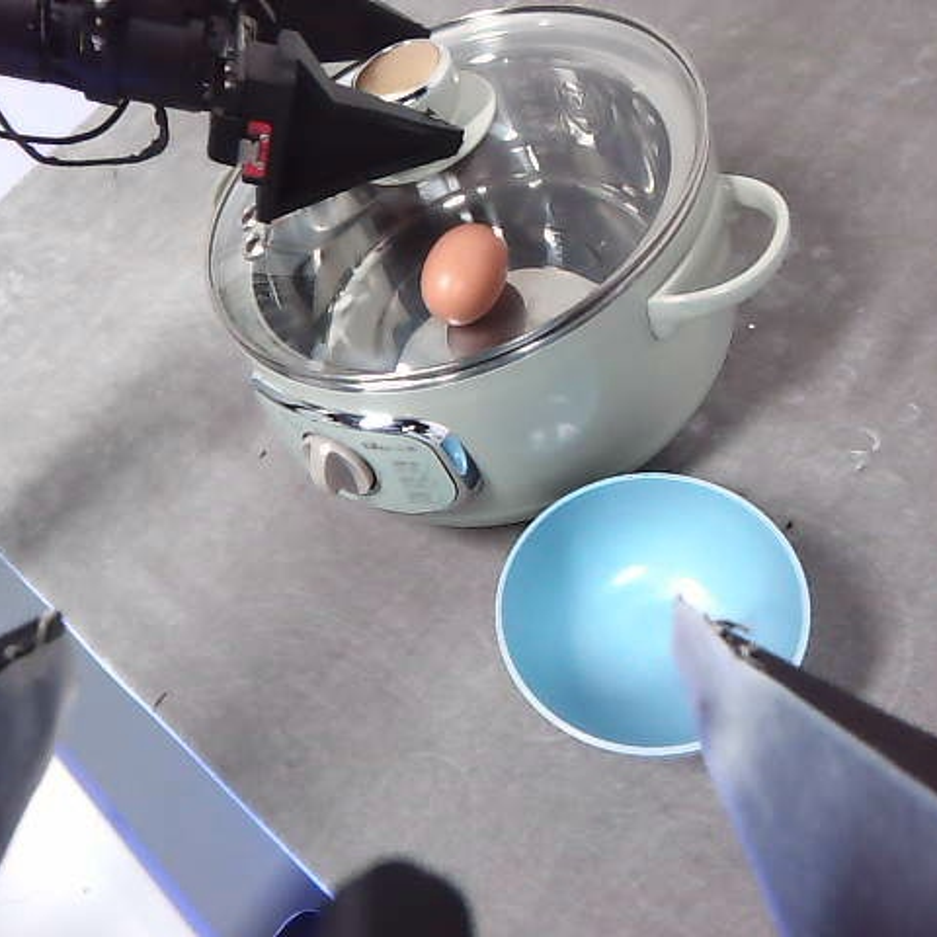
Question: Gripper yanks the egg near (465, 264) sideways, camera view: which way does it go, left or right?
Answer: left

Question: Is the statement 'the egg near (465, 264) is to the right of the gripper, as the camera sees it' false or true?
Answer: true

